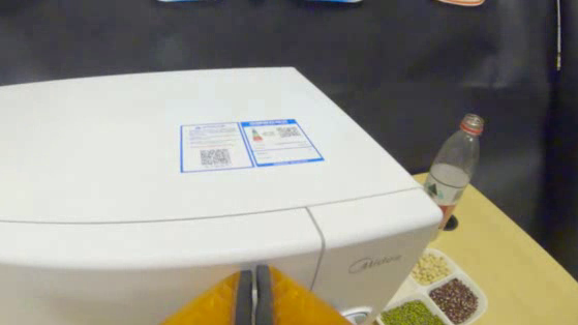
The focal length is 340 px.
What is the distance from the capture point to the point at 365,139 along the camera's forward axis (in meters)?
0.23

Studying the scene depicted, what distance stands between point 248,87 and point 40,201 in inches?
8.75

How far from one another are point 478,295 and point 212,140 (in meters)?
0.44

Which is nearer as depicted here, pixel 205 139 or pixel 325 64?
pixel 205 139

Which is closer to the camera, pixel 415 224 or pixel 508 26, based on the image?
pixel 415 224

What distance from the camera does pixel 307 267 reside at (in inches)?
6.20

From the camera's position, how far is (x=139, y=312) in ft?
0.49

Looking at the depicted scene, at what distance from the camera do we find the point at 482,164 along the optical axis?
69.5 centimetres

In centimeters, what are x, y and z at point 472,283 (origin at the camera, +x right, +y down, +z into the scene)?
(27.3, 20.6, 40.5)

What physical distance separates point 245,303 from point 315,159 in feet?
0.37

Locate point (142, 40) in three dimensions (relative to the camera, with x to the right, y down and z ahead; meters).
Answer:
(-0.217, -0.204, 0.426)

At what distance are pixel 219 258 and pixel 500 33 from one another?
0.77 metres

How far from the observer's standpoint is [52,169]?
168 mm

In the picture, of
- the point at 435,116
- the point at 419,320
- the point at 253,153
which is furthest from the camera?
the point at 435,116

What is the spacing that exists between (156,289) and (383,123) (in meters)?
0.58

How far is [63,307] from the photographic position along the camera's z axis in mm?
137

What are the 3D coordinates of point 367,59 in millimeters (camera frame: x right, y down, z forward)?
(147, -208, 564)

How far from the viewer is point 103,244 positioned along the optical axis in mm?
129

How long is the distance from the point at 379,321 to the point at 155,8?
575mm

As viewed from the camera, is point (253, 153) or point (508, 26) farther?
point (508, 26)

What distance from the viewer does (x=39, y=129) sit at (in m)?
0.21

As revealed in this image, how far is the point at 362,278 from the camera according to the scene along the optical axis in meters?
0.18

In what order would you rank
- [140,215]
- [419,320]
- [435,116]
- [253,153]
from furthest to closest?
[435,116], [419,320], [253,153], [140,215]
